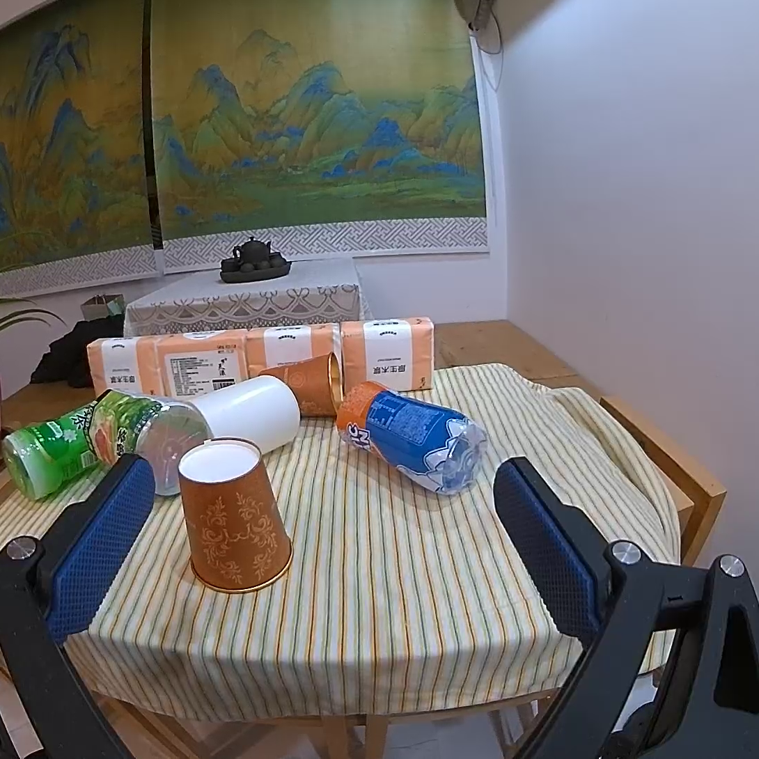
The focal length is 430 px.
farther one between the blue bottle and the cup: blue bottle
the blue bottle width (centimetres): 5.8
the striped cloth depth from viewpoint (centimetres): 22.2
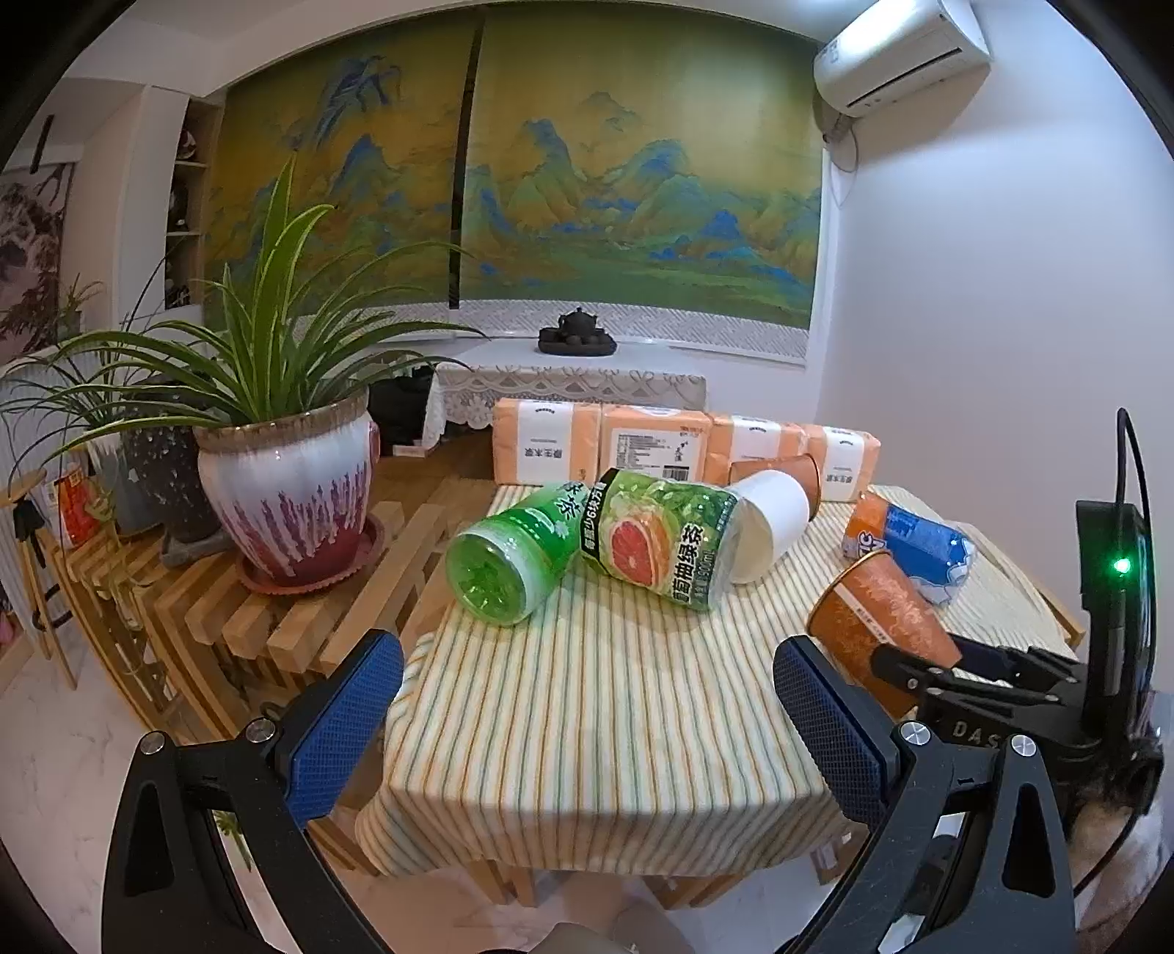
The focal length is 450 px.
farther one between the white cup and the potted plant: white cup
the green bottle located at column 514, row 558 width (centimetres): 6.1
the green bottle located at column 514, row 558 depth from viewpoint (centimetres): 25.6
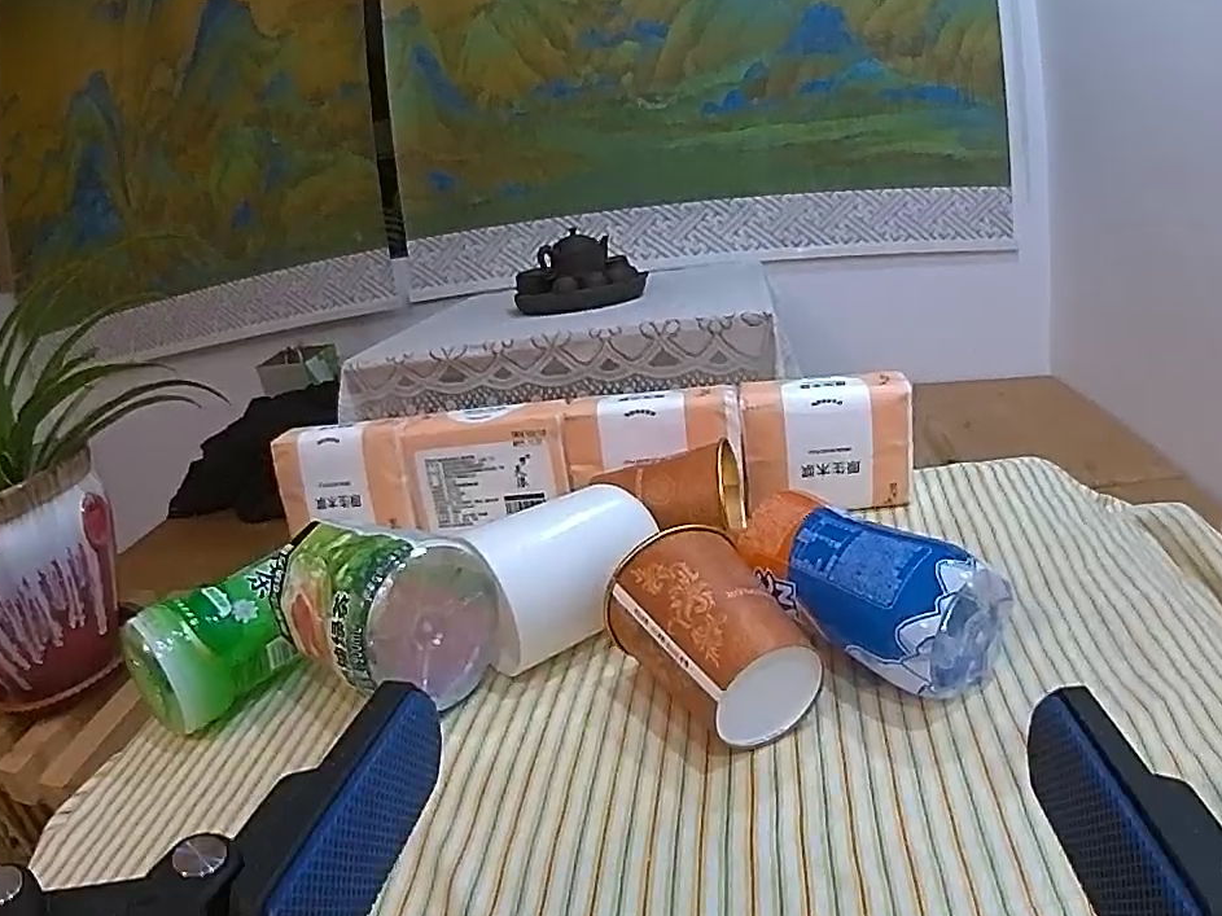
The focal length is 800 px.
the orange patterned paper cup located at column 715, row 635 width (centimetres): 5.8
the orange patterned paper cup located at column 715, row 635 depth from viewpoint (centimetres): 31.0
